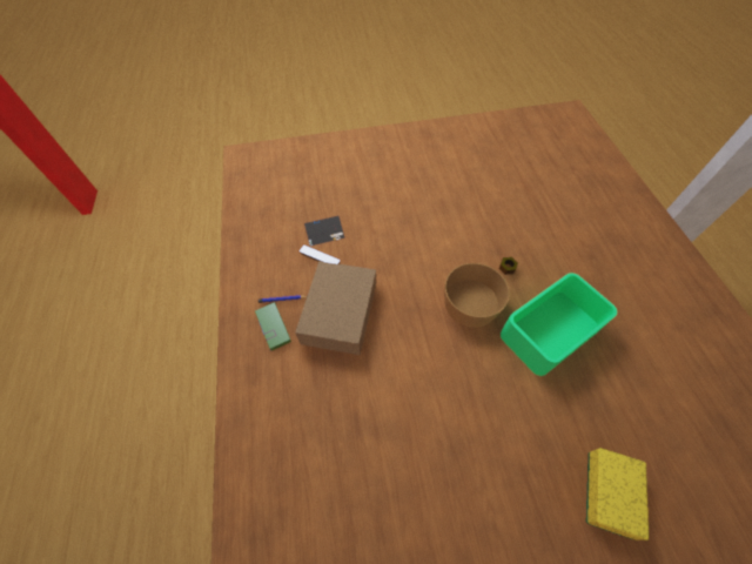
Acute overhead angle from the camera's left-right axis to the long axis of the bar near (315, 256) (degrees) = 27
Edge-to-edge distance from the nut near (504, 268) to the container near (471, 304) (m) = 0.048
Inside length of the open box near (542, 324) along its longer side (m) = 0.163
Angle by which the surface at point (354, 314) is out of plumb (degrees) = 90
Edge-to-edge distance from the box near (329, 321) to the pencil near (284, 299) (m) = 0.013
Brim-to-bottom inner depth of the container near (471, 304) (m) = 0.050
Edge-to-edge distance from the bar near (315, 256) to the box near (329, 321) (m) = 0.019
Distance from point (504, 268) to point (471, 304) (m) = 0.110
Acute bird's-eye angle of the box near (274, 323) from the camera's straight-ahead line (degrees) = 26
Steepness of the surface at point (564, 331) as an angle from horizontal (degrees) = 0
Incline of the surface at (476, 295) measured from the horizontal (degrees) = 0
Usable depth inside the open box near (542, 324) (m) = 0.061
